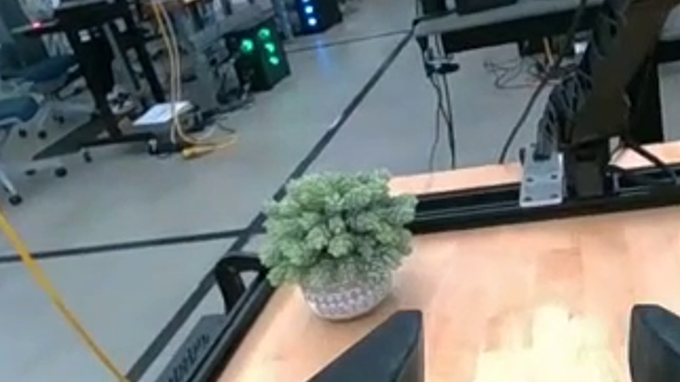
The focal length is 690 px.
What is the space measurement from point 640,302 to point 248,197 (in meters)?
3.109

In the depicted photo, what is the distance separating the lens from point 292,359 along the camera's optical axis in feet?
2.199

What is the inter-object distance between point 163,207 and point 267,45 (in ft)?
7.046

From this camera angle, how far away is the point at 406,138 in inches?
148.85

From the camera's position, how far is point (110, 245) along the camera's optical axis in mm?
3498

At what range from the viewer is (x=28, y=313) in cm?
305.8

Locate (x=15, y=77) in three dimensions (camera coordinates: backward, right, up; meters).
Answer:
(-5.143, -2.176, 0.775)

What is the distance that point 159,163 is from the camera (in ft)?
14.811

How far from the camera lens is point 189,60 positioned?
17.257ft

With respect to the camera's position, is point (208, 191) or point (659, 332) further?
point (208, 191)

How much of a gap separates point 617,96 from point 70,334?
257.1 cm

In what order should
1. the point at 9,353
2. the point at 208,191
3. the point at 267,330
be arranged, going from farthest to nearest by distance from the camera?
the point at 208,191, the point at 9,353, the point at 267,330

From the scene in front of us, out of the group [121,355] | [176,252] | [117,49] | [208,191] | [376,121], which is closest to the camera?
[121,355]

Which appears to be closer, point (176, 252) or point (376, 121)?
point (176, 252)

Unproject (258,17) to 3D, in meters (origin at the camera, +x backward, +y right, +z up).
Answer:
(-5.614, -0.610, 1.360)

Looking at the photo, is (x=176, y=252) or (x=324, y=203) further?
(x=176, y=252)

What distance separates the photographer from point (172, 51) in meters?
5.005

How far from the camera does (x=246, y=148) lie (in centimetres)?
432.4

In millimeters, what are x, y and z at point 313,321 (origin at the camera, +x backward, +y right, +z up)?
(-721, -25, -136)

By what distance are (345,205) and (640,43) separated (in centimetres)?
30.3

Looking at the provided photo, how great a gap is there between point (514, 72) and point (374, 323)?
3788 mm

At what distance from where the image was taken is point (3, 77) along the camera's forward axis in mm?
5130

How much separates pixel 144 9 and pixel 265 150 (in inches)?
60.53
